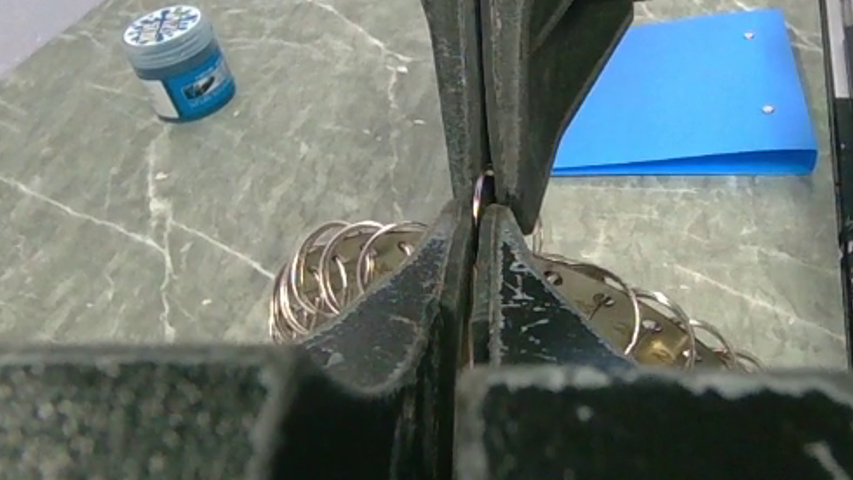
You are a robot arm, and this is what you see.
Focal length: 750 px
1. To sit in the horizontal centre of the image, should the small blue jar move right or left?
right
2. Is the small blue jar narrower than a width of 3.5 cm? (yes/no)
No
